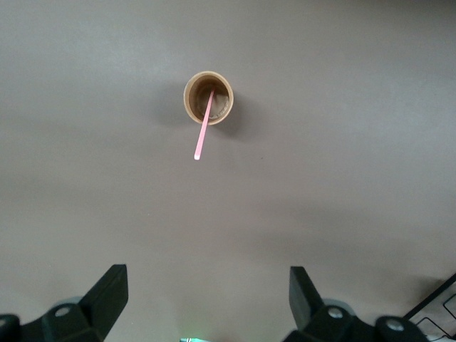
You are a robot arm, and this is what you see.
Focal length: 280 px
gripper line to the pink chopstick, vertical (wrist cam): up: 14.3 centimetres
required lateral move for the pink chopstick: left
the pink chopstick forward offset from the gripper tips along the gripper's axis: 34.2 centimetres
